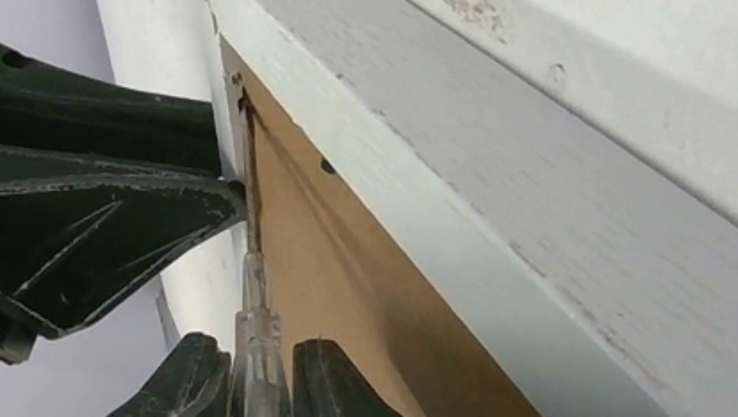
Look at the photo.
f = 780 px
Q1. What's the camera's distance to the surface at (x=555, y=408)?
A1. Around 3.8 in.

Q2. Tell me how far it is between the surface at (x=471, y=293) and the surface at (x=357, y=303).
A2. The distance is about 2.7 in.

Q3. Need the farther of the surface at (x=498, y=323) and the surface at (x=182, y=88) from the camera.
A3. That would be the surface at (x=182, y=88).

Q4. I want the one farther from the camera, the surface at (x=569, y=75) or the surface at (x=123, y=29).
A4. I think the surface at (x=123, y=29).

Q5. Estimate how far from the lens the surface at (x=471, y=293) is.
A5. The depth is 4.2 in.

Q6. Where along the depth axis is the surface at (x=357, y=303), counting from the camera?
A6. It's roughly 6.8 in from the lens.

